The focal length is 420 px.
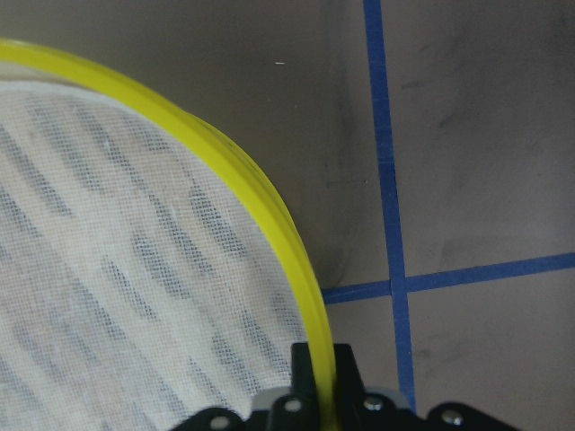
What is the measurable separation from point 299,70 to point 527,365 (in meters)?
0.240

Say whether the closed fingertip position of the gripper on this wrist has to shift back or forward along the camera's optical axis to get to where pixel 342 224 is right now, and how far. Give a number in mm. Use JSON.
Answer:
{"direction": "forward", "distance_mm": 92}

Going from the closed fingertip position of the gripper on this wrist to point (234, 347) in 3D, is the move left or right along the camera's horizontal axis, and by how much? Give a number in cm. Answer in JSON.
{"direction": "left", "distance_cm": 3.4}

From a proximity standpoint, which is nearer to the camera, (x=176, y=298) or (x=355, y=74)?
(x=176, y=298)

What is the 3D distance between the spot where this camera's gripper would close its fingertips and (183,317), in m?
0.057

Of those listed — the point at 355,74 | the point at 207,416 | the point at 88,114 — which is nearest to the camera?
the point at 207,416

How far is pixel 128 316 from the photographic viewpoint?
0.166 m

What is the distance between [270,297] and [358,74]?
0.147 meters

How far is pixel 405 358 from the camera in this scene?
0.877 ft

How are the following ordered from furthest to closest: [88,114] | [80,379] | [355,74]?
[355,74]
[80,379]
[88,114]

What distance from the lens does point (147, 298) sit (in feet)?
0.542

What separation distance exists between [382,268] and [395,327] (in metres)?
0.039

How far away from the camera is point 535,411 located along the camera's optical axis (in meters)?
0.280

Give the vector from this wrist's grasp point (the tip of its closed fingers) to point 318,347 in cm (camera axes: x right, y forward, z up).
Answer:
(-0.3, -3.2, 1.7)

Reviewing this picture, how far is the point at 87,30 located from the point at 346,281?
0.673 feet

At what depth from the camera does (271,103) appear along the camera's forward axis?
0.240m

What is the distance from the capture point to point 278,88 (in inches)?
9.42

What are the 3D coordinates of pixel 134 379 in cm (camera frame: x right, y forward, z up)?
(-6.3, 16.9, -6.6)

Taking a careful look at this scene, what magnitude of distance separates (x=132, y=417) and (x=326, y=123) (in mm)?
177

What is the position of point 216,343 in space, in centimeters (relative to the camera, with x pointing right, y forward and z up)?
(-2.9, 16.8, -5.1)

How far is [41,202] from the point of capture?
15.7cm

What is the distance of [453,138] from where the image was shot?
0.251 metres

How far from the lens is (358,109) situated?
0.801 ft

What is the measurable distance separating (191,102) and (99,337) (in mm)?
134

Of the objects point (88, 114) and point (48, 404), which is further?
point (48, 404)

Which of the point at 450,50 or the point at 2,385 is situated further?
the point at 450,50

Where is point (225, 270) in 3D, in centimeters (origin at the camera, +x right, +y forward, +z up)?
(-2.5, 16.2, -2.1)
